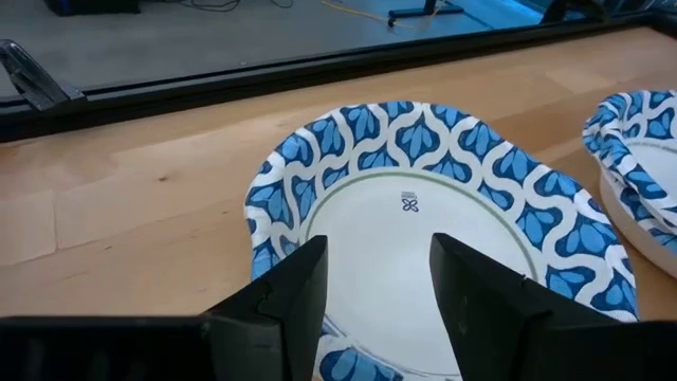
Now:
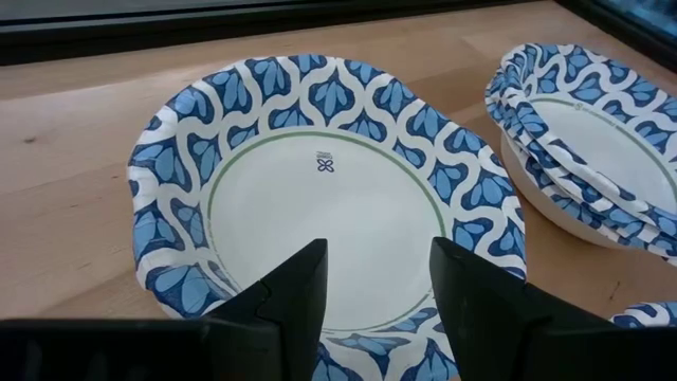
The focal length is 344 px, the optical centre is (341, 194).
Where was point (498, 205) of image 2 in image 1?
[601, 254]
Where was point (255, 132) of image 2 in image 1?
[345, 173]
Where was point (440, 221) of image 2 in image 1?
[531, 267]
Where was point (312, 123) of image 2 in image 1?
[397, 164]
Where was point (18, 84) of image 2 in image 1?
[154, 132]
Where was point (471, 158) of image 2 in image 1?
[565, 202]
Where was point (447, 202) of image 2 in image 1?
[539, 247]
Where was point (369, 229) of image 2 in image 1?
hidden
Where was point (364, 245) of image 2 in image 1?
hidden
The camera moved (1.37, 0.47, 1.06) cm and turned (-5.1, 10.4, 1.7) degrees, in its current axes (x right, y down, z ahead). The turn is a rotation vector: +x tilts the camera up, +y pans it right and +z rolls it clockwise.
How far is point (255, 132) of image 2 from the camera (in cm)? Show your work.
Same point in image 1: (345, 173)
Lens distortion: small
With the camera's turn undone = (345, 173) rotated by (5.1, -10.4, -1.7) degrees = (281, 142)
Disparity in x = 281 - 255 = 26 px
Pixels from centre = 281 - 341 = -60 px
Depth = (focal length * move right - pixels from centre * move ahead) / disparity = (344 * 1.37 - (-60) * 1.06) / 26 = (471.28 - (-63.6)) / 26 = 534.88 / 26 = 20.6 cm
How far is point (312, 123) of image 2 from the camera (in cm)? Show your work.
Same point in image 1: (397, 164)
Lens distortion: small
With the camera's turn undone = (397, 164) rotated by (5.1, -10.4, -1.7) degrees = (333, 133)
Disparity in x = 333 - 312 = 21 px
Pixels from centre = 333 - 341 = -8 px
Depth = (focal length * move right - pixels from centre * move ahead) / disparity = (344 * 1.37 - (-8) * 1.06) / 21 = (471.28 - (-8.48)) / 21 = 479.76 / 21 = 22.8 cm
